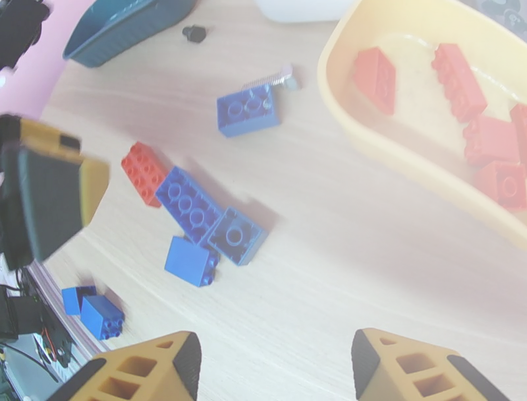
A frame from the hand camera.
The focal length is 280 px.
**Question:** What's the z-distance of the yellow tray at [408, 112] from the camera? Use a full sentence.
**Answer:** The depth of the yellow tray at [408, 112] is 193 mm.

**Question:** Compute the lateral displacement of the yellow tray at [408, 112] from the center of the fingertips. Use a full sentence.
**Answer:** Relative to the jaws, the side-to-side position of the yellow tray at [408, 112] is 108 mm right.

